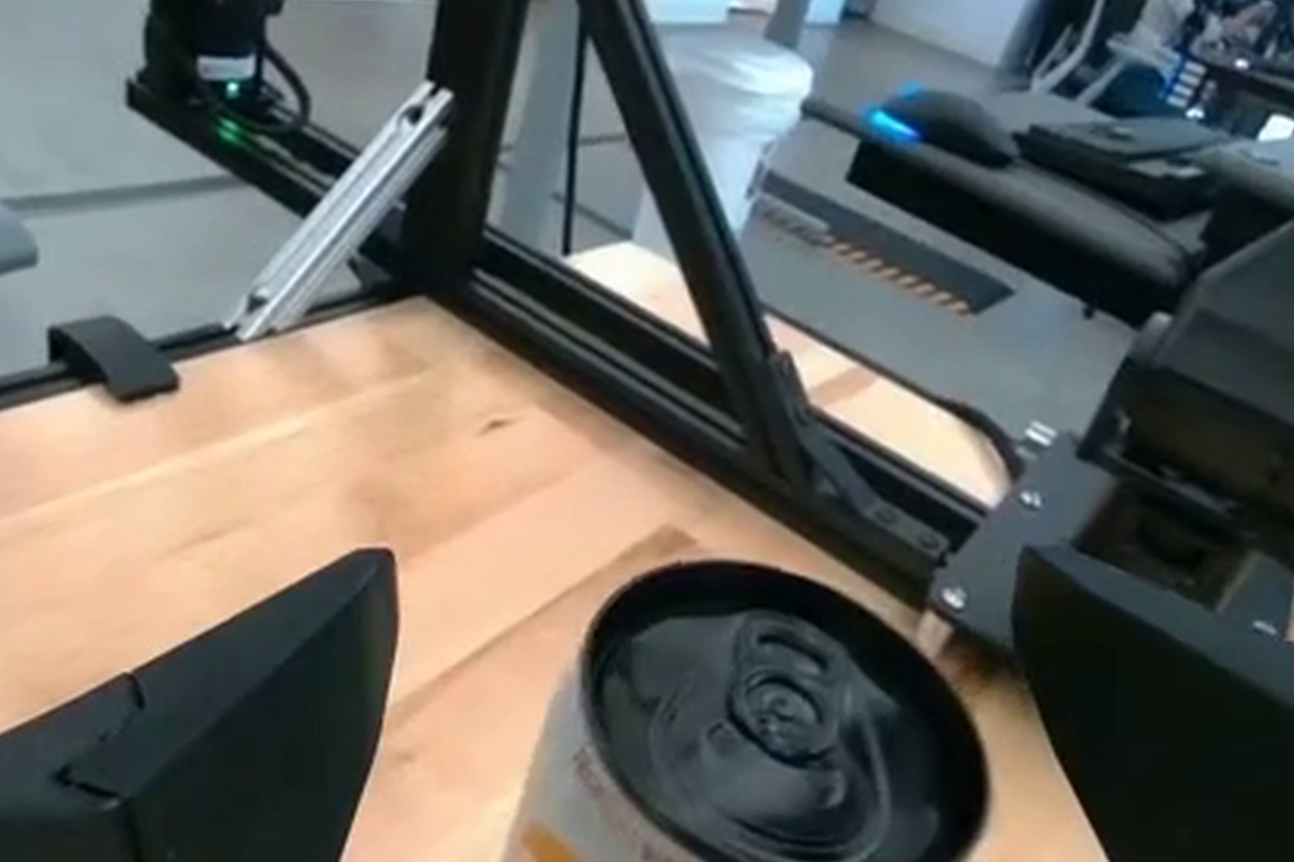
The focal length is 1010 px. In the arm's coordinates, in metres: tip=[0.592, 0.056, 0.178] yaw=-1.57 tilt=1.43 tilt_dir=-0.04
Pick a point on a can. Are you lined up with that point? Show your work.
Can: pixel (760, 782)
Where the gripper would land if lowered vertically: (654, 736)
Error right in the picture ~ 0.013 m
Error up in the picture ~ -0.004 m
Picture right, in the arm's axes = (cos(yaw), sin(yaw)) = (cos(-1.57), sin(-1.57)) = (0.001, -1.000)
Picture up, in the arm's axes = (-sin(yaw), cos(yaw)) = (1.000, 0.001)
Move = error right * picture right + error up * picture up = 0.013 * (0.001, -1.000) + (-0.004) * (1.000, 0.001) = (-0.004, -0.013) m
Target = tip + move = (0.592, 0.056) + (-0.004, -0.013) = (0.588, 0.043) m
Length of the move = sqrt((-0.004)**2 + (-0.013)**2) = 0.014 m
Lined up (within 0.02 m)? 0.014 < 0.02, so yes
